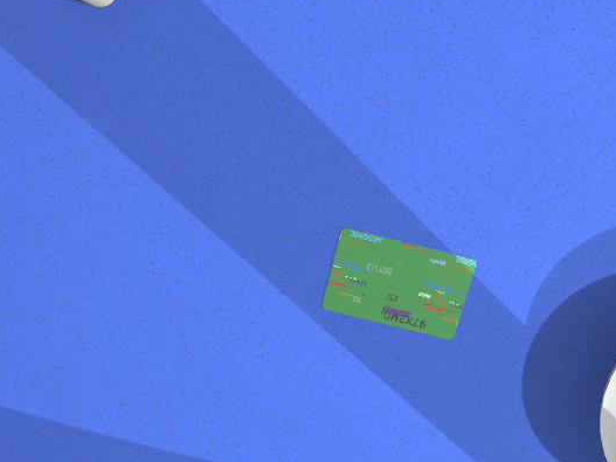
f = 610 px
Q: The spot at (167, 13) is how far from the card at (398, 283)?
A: 8.3 in
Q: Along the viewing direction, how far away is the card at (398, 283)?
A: 14.9 in
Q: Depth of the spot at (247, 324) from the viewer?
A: 15.3 in
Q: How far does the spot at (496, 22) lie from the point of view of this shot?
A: 13.8 in
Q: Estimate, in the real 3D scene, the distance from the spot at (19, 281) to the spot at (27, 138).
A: 3.6 in
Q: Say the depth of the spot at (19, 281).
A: 15.3 in
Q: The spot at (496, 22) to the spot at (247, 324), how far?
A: 9.2 in
